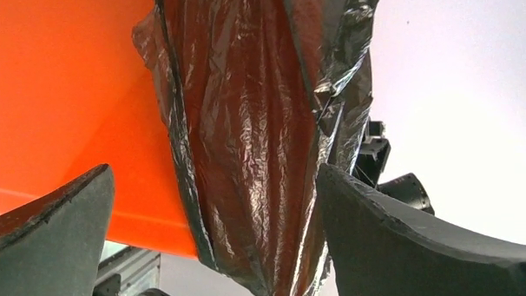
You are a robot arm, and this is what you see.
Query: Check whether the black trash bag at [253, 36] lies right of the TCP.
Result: yes
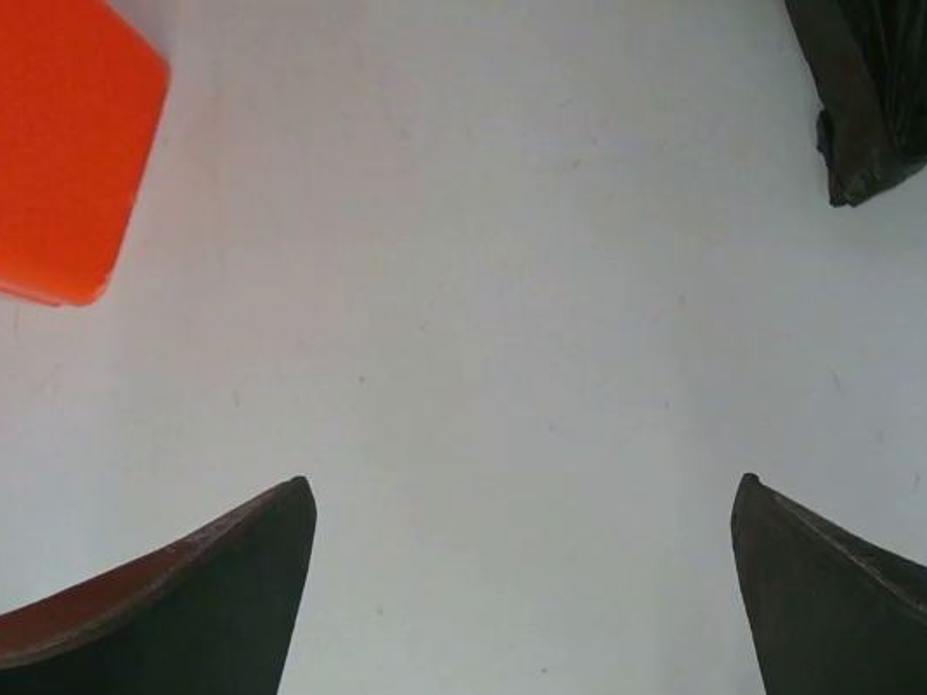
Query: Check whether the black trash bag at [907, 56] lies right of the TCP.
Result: yes
